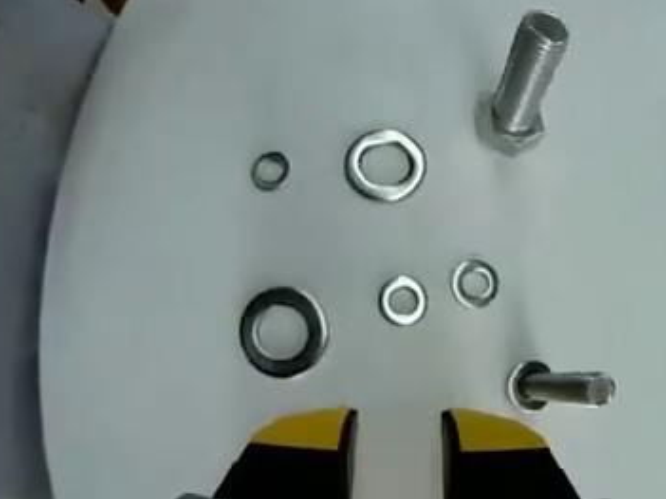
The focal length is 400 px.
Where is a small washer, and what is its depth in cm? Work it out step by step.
Location: (399, 283)
Endpoints: (386, 318), (420, 284)
Size in pixels = sqrt((420 - 386)**2 + (318 - 284)**2) = 48 px
Real size ~ 1.8 cm
Distance = focal length * real size / size in pixels = 400 * 1.8 / 48 = 15.0 cm
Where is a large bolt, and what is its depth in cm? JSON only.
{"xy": [509, 122], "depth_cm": 16.2}
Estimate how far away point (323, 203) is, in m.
0.169
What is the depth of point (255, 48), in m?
0.203
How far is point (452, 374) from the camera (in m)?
0.145
